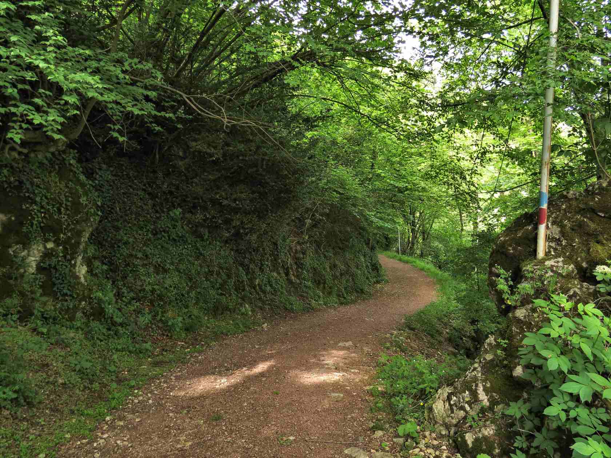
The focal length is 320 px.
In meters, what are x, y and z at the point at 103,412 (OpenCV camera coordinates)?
(-2.75, 2.50, 4.34)

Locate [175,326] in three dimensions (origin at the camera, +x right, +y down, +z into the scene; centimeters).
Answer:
(-299, 225, 731)

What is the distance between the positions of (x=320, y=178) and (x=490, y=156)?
16.4ft

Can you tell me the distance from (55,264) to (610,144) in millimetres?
8855

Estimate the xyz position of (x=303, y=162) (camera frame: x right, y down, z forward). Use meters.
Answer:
(-0.05, -1.87, 8.91)

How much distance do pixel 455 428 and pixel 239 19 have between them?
301 inches

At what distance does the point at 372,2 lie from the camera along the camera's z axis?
6562 mm

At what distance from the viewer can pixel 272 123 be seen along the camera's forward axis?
28.7 feet

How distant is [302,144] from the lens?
9891 mm

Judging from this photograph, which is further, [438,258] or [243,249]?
[438,258]

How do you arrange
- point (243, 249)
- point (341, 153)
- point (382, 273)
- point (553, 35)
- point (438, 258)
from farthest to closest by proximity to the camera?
1. point (438, 258)
2. point (382, 273)
3. point (341, 153)
4. point (243, 249)
5. point (553, 35)

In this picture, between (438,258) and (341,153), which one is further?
(438,258)

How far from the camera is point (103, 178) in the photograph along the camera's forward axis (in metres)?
7.32

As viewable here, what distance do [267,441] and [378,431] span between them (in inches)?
51.5

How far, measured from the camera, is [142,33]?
680cm

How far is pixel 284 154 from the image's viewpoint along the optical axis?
8.73 metres

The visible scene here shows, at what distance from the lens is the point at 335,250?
15.2m

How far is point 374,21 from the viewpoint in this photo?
6.64 m

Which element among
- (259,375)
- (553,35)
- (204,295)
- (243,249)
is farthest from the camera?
(243,249)

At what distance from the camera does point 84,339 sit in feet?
18.4

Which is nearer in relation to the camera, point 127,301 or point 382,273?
point 127,301

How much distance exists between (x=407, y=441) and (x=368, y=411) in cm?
81

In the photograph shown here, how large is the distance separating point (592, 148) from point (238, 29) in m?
6.81
